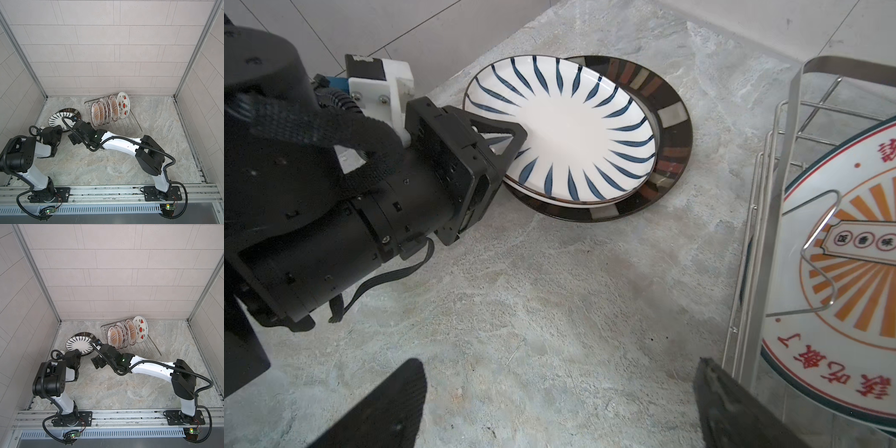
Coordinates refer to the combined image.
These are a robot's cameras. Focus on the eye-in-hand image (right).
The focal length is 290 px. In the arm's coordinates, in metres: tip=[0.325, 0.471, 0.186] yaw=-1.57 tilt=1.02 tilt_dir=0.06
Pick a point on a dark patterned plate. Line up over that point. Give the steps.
Dark patterned plate: pixel (671, 145)
Going straight down, the gripper lands at: (568, 390)
Error right in the picture ≈ 0.120 m
Error up in the picture ≈ 0.209 m
Picture right, in the arm's axes = (cos(yaw), sin(yaw)) = (cos(-1.57), sin(-1.57)) = (0.001, -1.000)
Picture up, in the arm's axes = (-sin(yaw), cos(yaw)) = (1.000, 0.001)
Move = error right * picture right + error up * picture up = 0.120 * (0.001, -1.000) + 0.209 * (1.000, 0.001) = (0.209, -0.120) m
Goal = tip + move = (0.325, 0.471) + (0.209, -0.120) = (0.534, 0.351) m
Distance to move = sqrt(0.209^2 + (-0.120)^2) = 0.241 m
Already lined up (within 0.02 m)? 0.241 >= 0.02, so no
